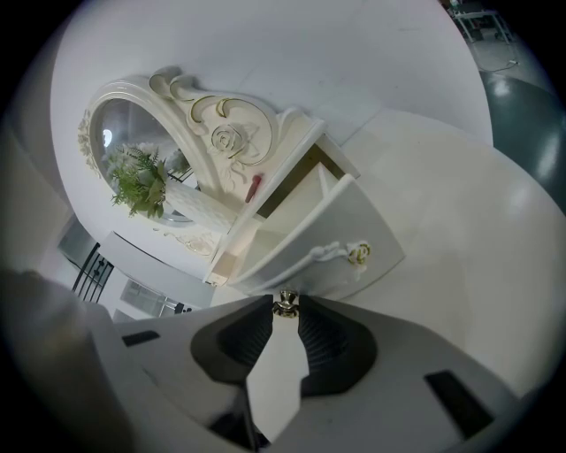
Operator: Which is further into the scene, point (257, 112) or the small brass knob located at (286, 303)?
Robot: point (257, 112)
Operator: Depth estimate for point (202, 283), please.
Robot: about 1161 mm
Operator: I need to know: is point (189, 256) over 1000 mm from the camera?
Robot: no
Operator: What depth would a depth sensor at the camera report for point (277, 309)?
Robot: about 101 mm
Operator: Who's farther from the camera here, point (172, 275) or point (395, 210)?
Robot: point (172, 275)
